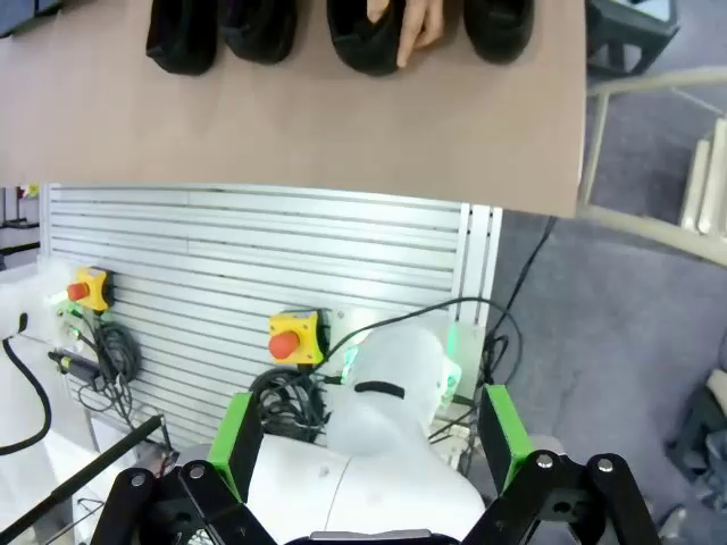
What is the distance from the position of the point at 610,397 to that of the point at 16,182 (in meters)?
1.945

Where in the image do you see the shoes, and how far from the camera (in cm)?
[258,28], 38.0 cm

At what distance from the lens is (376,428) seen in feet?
1.249

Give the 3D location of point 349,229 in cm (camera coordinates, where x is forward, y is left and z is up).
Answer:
(63.7, 2.5, 7.8)

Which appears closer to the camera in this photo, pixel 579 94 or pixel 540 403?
pixel 579 94

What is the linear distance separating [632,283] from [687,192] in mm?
401

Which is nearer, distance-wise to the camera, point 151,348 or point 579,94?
point 579,94

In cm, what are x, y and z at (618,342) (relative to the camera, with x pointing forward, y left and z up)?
(130.2, -92.3, -22.5)

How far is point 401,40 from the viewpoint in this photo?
14.91 inches

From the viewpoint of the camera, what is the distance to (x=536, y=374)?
54.94 inches

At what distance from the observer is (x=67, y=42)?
0.536 meters

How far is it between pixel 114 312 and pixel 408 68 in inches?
30.77

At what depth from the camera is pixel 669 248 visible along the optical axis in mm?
1196

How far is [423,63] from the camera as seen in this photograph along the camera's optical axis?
0.430 m

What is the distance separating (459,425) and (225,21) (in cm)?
65.4

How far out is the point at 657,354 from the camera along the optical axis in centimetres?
126.9

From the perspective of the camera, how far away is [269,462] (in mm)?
315

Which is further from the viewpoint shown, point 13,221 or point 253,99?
point 13,221
